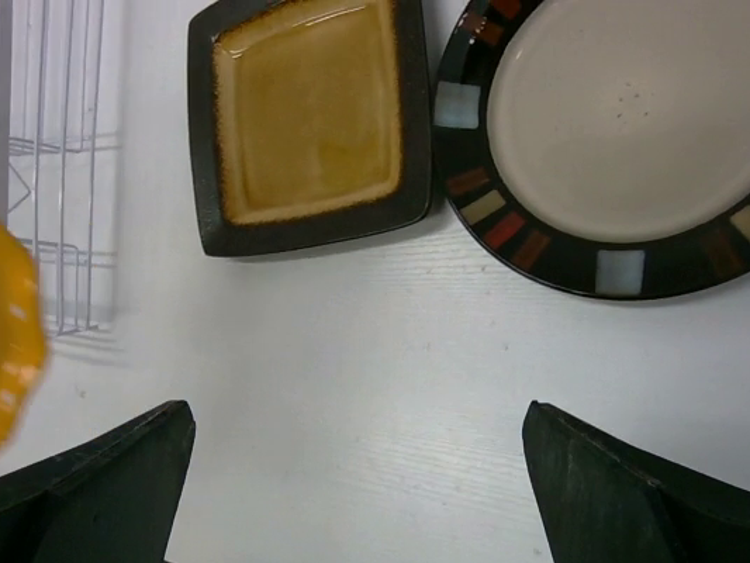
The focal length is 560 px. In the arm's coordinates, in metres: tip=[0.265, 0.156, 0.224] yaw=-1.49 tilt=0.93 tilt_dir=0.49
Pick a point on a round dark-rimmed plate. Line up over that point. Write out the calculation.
Round dark-rimmed plate: at (640, 127)
Going straight down, the gripper lands at: (524, 359)
Offset right in the picture ≈ 0.065 m
Offset up in the picture ≈ 0.130 m
Picture right, in the arm's axes = (cos(yaw), sin(yaw)) = (cos(-1.49), sin(-1.49)) = (0.081, -0.997)
Picture up, in the arm's axes = (-sin(yaw), cos(yaw)) = (0.997, 0.081)
Move = offset right * picture right + offset up * picture up = 0.065 * (0.081, -0.997) + 0.130 * (0.997, 0.081) = (0.135, -0.054) m
Target = tip + move = (0.265, 0.156) + (0.135, -0.054) = (0.400, 0.102) m
Length of the move = sqrt(0.135^2 + (-0.054)^2) = 0.145 m
Lined up to begin with (within 0.02 m)? 0.145 >= 0.02, so no
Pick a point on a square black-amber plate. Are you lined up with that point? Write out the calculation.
Square black-amber plate: at (310, 118)
Going straight down, the gripper lands at: (524, 359)
Offset right in the picture ≈ -0.151 m
Offset up in the picture ≈ 0.171 m
Picture right, in the arm's axes = (cos(yaw), sin(yaw)) = (cos(-1.49), sin(-1.49)) = (0.081, -0.997)
Picture up, in the arm's axes = (-sin(yaw), cos(yaw)) = (0.997, 0.081)
Move = offset right * picture right + offset up * picture up = -0.151 * (0.081, -0.997) + 0.171 * (0.997, 0.081) = (0.158, 0.164) m
Target = tip + move = (0.265, 0.156) + (0.158, 0.164) = (0.423, 0.320) m
Length of the move = sqrt(0.158^2 + 0.164^2) = 0.228 m
Lined up (within 0.02 m)? 0.228 >= 0.02, so no
